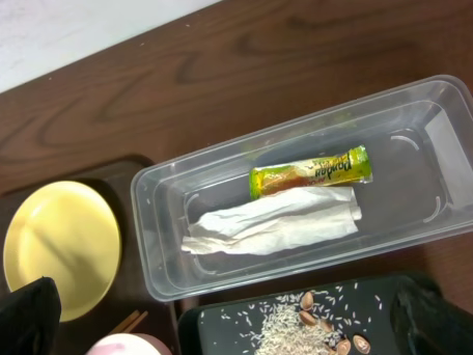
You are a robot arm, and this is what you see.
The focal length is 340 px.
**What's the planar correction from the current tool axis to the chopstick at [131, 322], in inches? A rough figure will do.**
left by 5 inches; down by 10 inches

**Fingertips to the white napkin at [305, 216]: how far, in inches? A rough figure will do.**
11 inches

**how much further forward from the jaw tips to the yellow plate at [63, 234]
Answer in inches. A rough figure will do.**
13 inches

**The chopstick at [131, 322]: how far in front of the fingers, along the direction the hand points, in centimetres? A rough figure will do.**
24 centimetres

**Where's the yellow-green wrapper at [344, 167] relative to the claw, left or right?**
right

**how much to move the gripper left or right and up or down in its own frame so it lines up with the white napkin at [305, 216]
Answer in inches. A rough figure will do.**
right by 3 inches; down by 4 inches

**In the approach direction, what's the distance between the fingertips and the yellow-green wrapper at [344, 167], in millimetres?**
268 millimetres

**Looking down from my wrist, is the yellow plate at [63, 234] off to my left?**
yes

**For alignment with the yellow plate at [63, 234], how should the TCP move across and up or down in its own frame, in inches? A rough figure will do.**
left by 9 inches; down by 7 inches

